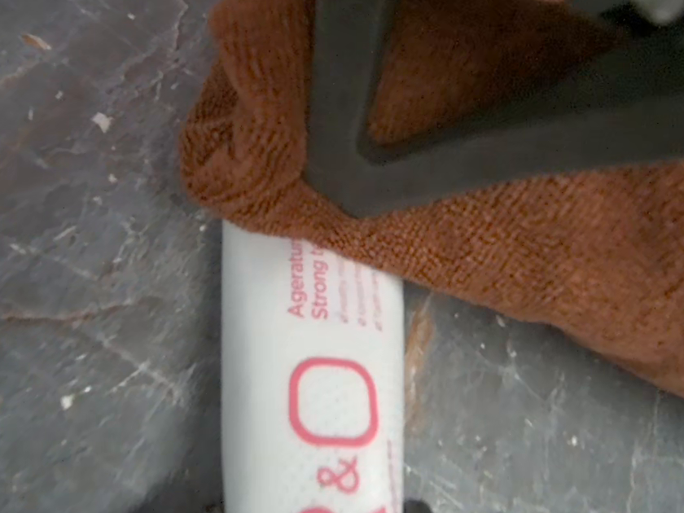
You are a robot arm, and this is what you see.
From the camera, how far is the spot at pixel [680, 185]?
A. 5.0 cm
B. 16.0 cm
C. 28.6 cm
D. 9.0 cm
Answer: D.
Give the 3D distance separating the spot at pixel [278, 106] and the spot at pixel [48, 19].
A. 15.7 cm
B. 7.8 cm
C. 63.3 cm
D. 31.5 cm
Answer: B.
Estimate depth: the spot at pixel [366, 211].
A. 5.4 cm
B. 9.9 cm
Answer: B.
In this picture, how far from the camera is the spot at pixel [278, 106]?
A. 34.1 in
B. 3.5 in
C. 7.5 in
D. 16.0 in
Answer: B.
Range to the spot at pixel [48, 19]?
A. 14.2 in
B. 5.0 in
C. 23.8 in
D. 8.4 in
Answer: B.
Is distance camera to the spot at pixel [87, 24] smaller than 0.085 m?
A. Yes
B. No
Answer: B.
